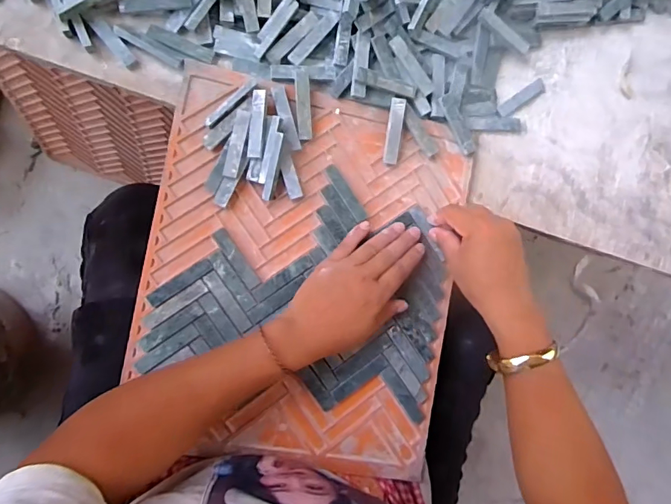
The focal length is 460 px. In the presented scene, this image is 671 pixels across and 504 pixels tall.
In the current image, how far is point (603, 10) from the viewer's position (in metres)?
0.485

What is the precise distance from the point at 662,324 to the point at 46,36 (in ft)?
3.866

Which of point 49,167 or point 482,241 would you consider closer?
point 482,241

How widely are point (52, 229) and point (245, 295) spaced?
51.1cm

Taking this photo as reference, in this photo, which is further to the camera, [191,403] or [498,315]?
[498,315]

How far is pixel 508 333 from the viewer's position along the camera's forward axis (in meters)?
0.386

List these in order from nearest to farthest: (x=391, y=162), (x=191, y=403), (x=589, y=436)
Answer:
(x=191, y=403)
(x=589, y=436)
(x=391, y=162)

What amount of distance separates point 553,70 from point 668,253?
23.6 cm

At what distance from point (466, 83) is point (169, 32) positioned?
0.292m

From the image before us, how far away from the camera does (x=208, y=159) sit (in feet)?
1.413

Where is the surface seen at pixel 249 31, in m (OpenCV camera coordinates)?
(-0.080, -0.206, 0.428)

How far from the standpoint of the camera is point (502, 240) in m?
0.381

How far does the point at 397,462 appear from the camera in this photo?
44.8 cm

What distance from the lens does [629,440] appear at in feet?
3.160

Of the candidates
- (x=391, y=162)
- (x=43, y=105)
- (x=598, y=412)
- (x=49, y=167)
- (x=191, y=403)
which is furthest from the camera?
(x=598, y=412)

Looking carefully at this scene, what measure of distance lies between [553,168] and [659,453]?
2.771 ft

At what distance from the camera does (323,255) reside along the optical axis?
17.42 inches

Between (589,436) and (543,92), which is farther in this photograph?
(543,92)

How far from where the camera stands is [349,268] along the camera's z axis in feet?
1.346

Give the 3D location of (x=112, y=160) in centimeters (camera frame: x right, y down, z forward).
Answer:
(-35.9, -14.7, 73.9)

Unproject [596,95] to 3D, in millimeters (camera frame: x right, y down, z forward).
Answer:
(284, -170, 499)

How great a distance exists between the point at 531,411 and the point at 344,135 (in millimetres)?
303

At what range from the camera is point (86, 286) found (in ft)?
1.530
